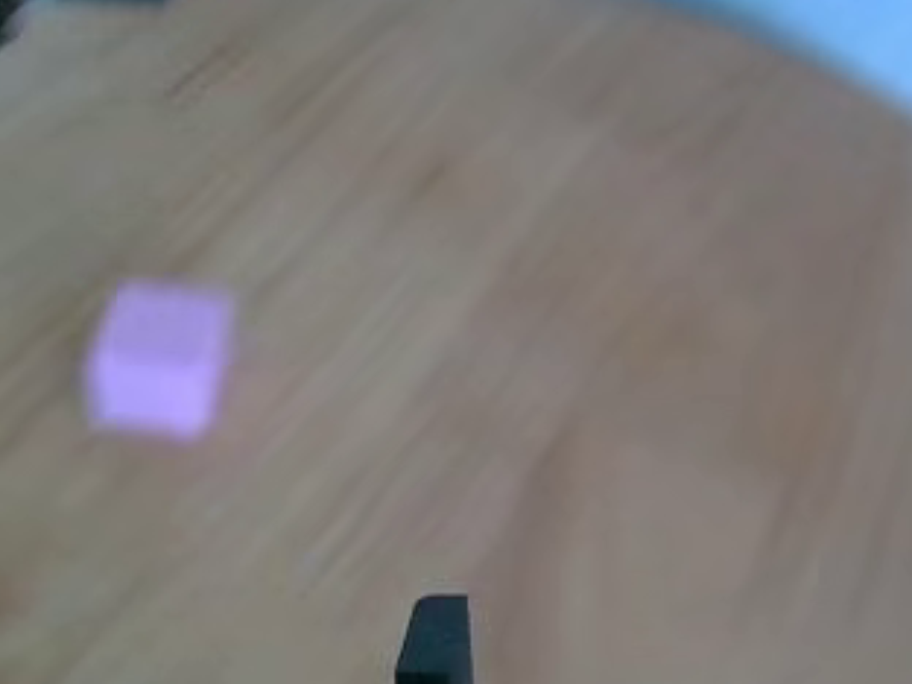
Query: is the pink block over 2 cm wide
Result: Yes.
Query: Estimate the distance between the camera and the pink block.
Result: 32.3 cm.
